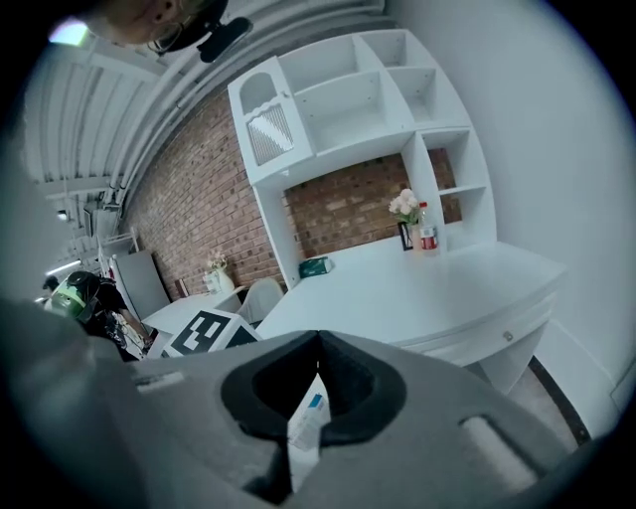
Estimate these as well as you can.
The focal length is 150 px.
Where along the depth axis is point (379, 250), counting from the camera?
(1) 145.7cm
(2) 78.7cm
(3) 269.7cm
(2)
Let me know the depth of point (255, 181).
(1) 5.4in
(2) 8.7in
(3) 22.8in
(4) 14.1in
(3)
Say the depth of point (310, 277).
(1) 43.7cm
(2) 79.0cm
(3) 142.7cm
(2)
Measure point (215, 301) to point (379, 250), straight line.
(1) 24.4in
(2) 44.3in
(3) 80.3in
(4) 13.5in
(2)
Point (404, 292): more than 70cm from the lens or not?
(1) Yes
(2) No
(2)
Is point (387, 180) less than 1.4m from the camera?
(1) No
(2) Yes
(2)
